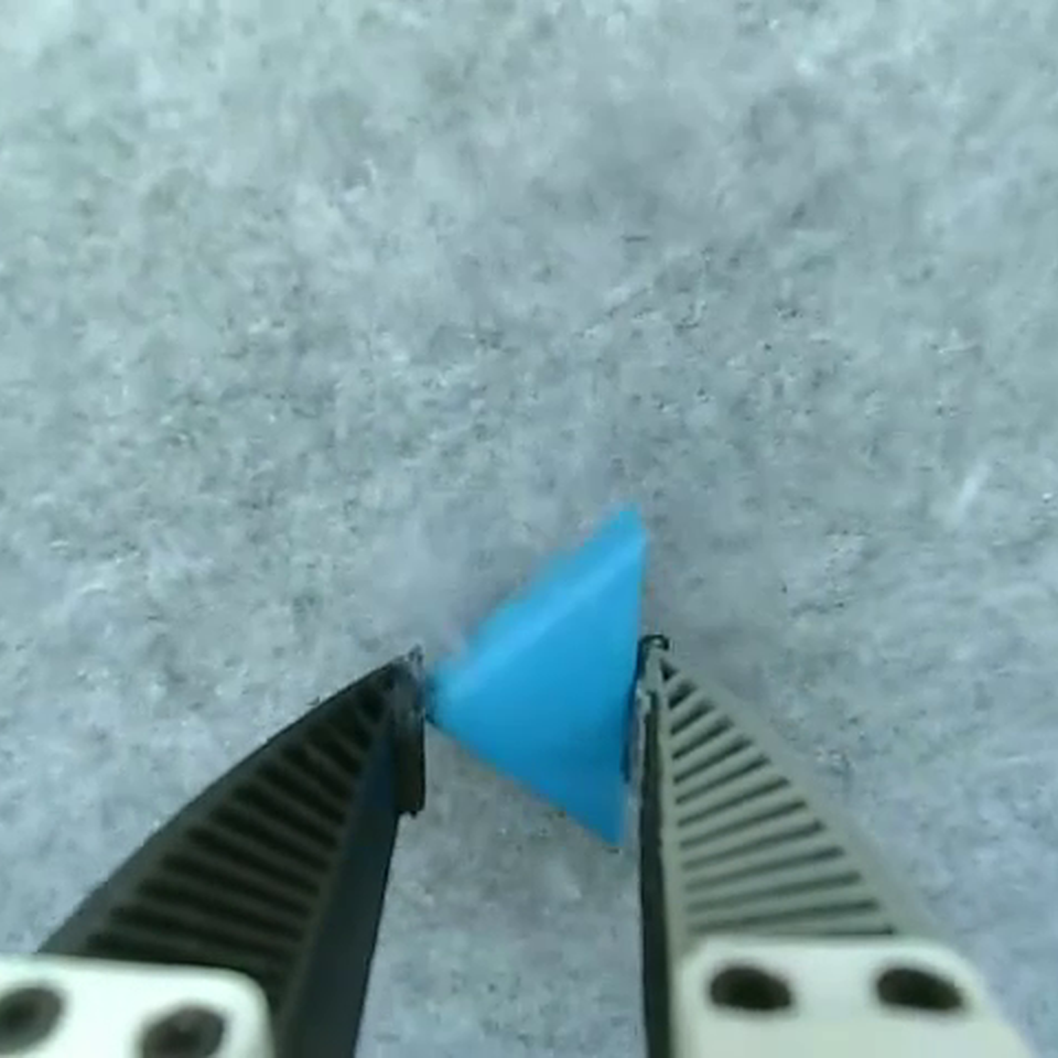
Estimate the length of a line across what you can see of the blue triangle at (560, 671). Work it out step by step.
True span ≈ 2.6 cm
Endpoints: (440, 662), (634, 678)
Span in the image = √((634 − 440)² + (678 − 662)²) = 195 px
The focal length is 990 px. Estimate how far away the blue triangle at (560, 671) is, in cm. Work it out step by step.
Distance from the camera = focal length × true span ÷ span in the image = 990 × 2.6 ÷ 195 = 13.2 cm
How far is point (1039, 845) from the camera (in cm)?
17.4
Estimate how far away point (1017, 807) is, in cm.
16.8
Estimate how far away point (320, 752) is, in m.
0.109
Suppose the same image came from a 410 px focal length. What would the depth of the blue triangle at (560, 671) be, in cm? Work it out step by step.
Distance from the camera = focal length × true span ÷ span in the image = 410 × 2.6 ÷ 195 = 5.5 cm
